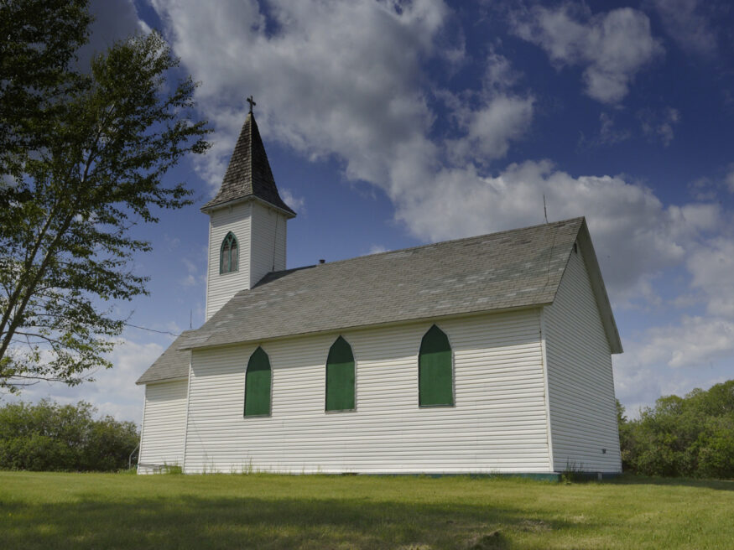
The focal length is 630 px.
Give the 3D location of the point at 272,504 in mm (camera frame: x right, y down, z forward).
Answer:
(-1612, 3913, 10837)

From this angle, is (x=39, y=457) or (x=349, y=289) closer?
(x=349, y=289)

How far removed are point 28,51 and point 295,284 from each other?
618 inches

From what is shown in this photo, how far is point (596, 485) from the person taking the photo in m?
16.2

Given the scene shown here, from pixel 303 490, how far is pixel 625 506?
263 inches

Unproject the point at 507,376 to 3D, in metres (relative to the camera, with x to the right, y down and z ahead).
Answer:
(3.93, 2.86, 17.66)

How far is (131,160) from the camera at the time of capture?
1370cm

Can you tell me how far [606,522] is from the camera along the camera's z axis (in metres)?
8.72

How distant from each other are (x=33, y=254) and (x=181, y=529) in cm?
766

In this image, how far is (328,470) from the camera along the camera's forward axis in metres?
20.2

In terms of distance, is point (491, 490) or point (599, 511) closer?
point (599, 511)

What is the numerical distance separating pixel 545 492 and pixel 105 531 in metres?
8.93

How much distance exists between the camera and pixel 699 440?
24172 mm

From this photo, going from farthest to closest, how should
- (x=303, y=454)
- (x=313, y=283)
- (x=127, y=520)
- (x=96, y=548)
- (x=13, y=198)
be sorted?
1. (x=313, y=283)
2. (x=303, y=454)
3. (x=13, y=198)
4. (x=127, y=520)
5. (x=96, y=548)

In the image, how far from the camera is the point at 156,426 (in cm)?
2774

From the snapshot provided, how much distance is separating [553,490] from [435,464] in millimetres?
4973

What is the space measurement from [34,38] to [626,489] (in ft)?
51.5

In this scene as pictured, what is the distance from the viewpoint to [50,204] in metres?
13.4

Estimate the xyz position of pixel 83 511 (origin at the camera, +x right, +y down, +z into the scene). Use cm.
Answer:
(-442, 370, 998)

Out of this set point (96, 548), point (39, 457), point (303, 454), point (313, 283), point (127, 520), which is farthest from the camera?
point (39, 457)

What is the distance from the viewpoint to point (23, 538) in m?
7.85

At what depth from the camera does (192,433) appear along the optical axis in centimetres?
2397

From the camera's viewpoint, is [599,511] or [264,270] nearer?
[599,511]
